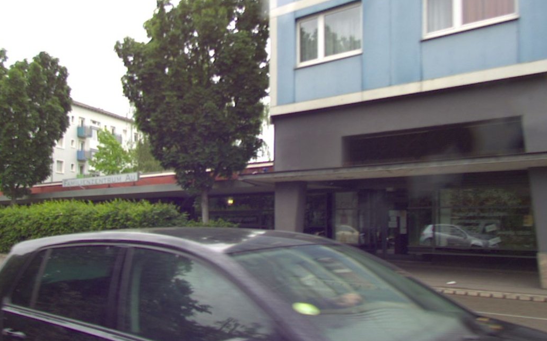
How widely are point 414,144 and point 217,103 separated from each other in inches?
264

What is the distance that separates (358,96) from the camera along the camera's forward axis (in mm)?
14891

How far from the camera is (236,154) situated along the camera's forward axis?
63.3 ft

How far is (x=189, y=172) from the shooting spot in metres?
18.7

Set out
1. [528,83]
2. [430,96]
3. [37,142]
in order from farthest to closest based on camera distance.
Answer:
[37,142] > [430,96] > [528,83]

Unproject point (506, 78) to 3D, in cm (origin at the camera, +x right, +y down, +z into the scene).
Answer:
(523, -201, 1314)

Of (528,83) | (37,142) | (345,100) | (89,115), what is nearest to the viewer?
(528,83)

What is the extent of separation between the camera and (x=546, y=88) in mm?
12676

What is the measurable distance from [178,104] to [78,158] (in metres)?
46.0

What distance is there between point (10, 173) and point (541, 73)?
23.4 meters

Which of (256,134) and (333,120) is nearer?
(333,120)

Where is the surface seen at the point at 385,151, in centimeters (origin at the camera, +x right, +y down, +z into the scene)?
(380, -62, 1919)

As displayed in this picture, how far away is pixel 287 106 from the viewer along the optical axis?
1612 centimetres

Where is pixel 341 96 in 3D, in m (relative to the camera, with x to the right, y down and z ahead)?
(1.81, -1.97, 15.16)

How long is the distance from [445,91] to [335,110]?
2936 mm

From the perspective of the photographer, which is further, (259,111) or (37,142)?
(37,142)

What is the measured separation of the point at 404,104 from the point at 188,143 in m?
7.35

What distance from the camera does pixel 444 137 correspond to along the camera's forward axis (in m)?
18.2

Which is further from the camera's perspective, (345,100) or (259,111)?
(259,111)

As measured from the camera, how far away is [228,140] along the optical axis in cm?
1953

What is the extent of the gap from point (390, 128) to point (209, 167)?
250 inches

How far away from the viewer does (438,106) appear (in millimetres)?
13905

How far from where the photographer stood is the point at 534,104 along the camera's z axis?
1279cm
